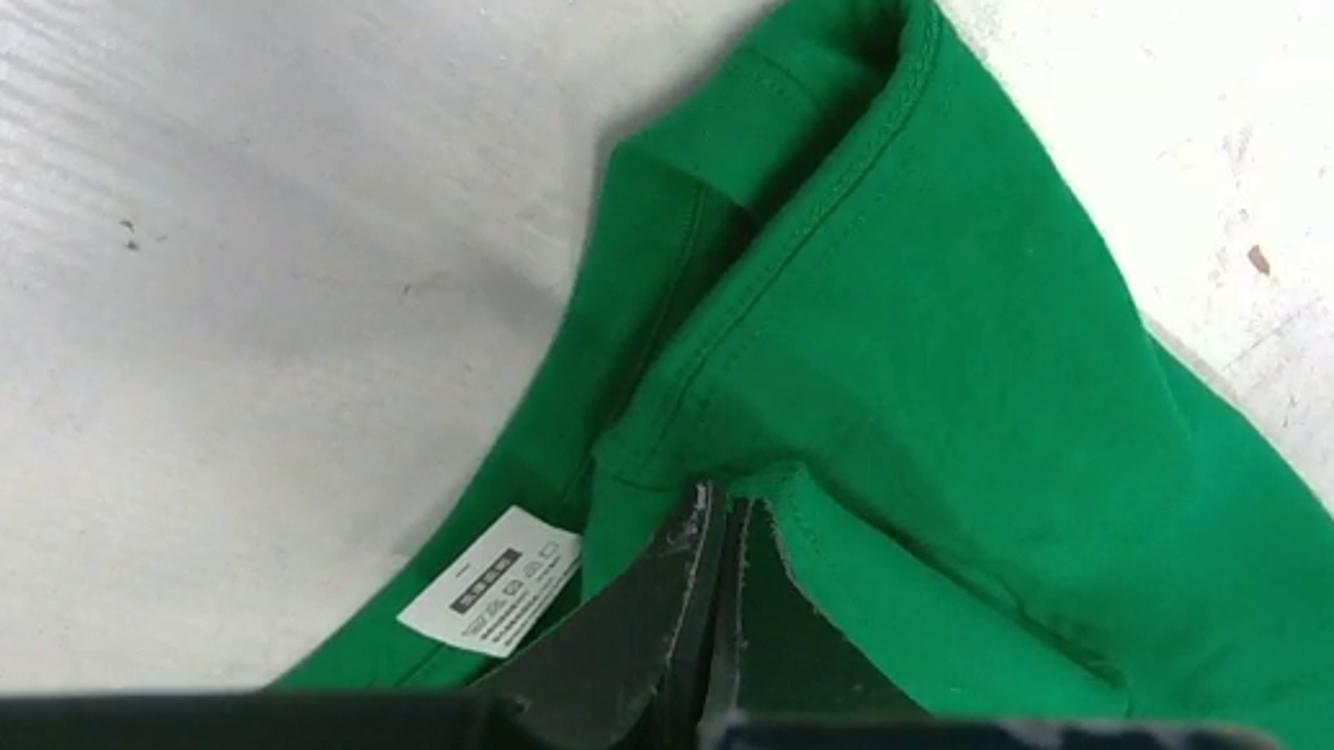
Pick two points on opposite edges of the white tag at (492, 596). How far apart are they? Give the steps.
Actual span: about 3.0 cm
Opposite edges: (446, 641), (562, 531)
Apparent span = sqrt((562 - 446)^2 + (641 - 531)^2) = 160 px
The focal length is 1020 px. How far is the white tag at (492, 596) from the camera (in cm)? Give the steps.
Depth = focal length * actual span / apparent span = 1020 * 3.0 / 160 = 19.1 cm
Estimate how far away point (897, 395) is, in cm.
20.4
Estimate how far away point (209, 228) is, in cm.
14.3
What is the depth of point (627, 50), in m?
0.154
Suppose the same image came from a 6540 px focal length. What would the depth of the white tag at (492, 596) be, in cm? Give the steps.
Depth = focal length * actual span / apparent span = 6540 * 3.0 / 160 = 122.6 cm
